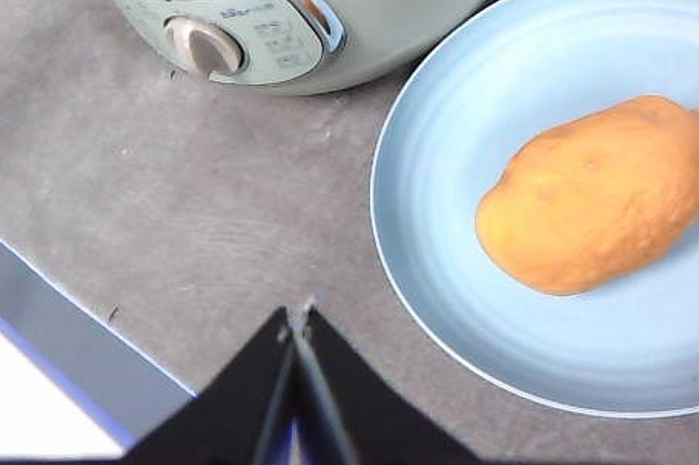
Q1. Edge to edge, how wide is the knob near <203, 48>?
[A] 5 millimetres
[B] 10 millimetres
[C] 39 millimetres
[D] 19 millimetres
A1. C

Q2. How far off is the knob near <203, 48> from whoever took this picture?
[A] 73 millimetres
[B] 324 millimetres
[C] 153 millimetres
A2. B

Q3. Please compute the straight-line distance between the plate near <675, 338> and the knob near <203, 48>.
[A] 167 millimetres
[B] 234 millimetres
A3. B

